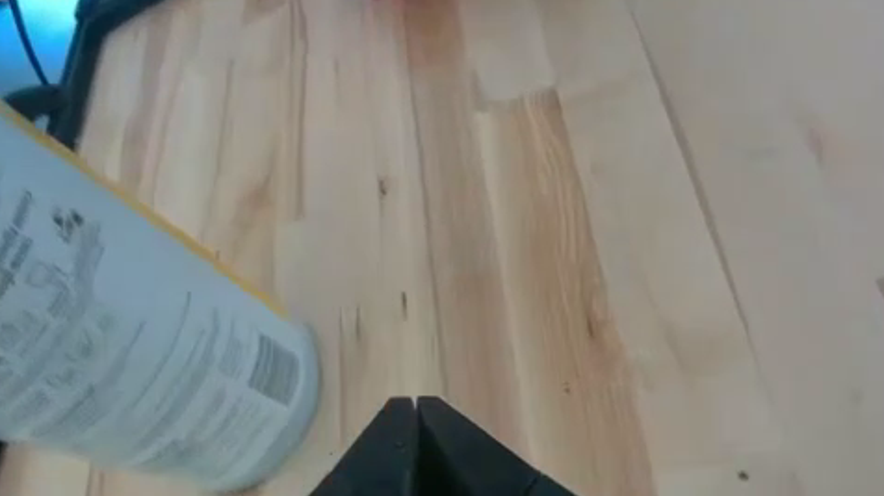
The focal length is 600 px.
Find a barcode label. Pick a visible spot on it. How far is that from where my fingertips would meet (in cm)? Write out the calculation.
Where the fingertips would meet: at (421, 425), depth ~ 11.0 cm
Barcode label: at (277, 368), depth ~ 26.8 cm
Forward = object depth - fingertip depth = 26.8 - 11.0 = 15.8 cm
Right of the fingertips ~ -4.9 cm
Down from the fingertips ~ 0.3 cm
Total distance = sqrt(forward**2 + right**2 + down**2) = sqrt(15.8**2 + (-4.9)**2 + 0.3**2) = 16.5 cm
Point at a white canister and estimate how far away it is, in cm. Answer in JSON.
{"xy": [51, 326], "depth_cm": 18.0}
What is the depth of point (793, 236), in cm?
22.8
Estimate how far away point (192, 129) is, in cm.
46.1
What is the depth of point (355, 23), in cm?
41.5
